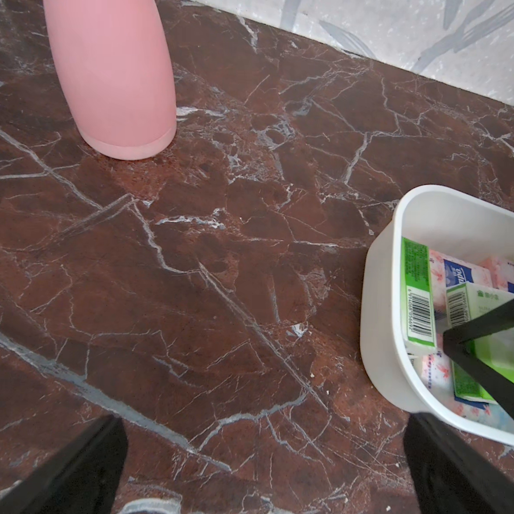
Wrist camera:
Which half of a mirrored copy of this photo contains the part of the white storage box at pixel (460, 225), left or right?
left
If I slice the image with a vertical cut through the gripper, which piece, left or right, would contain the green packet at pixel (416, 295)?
right
